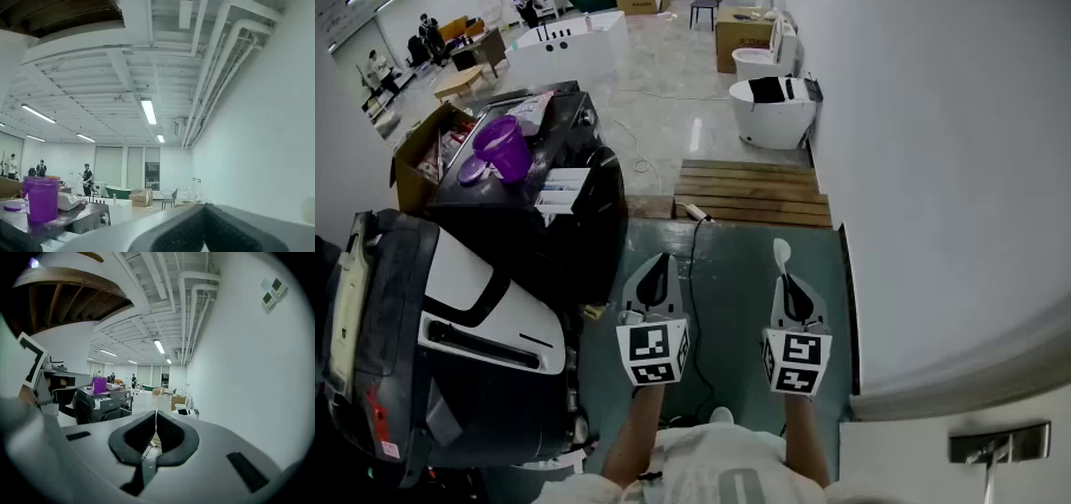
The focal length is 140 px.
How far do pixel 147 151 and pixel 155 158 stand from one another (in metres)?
0.416

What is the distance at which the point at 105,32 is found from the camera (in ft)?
4.300

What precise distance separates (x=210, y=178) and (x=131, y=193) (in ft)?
11.660

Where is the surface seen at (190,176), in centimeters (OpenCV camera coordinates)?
(115.4, 190.1, 474.4)

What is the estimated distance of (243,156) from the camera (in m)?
1.327

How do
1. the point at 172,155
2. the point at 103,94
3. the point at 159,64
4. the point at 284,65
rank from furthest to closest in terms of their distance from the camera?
1. the point at 172,155
2. the point at 103,94
3. the point at 159,64
4. the point at 284,65

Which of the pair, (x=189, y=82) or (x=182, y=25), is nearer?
(x=182, y=25)

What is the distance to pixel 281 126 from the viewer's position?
2.379ft

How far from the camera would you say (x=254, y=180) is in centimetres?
105.0

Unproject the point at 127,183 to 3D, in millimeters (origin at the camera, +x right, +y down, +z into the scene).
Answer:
(-1212, 2111, 5043)

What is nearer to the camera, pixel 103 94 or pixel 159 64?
pixel 159 64

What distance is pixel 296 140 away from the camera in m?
0.573

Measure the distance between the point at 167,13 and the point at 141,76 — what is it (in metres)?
1.183

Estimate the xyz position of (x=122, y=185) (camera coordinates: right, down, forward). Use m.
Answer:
(-1.384, 2.197, 5.003)

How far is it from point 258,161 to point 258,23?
4.204 ft

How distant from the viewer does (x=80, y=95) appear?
9.910 ft

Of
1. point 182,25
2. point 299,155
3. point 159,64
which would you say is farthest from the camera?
point 159,64

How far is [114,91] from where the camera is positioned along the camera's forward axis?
2.658 metres

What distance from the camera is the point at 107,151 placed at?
5423mm

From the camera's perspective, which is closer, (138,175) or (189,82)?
(189,82)

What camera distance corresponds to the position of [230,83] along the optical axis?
1.859 meters

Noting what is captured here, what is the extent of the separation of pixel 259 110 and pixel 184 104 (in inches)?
78.76

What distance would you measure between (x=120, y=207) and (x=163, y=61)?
10.035 ft
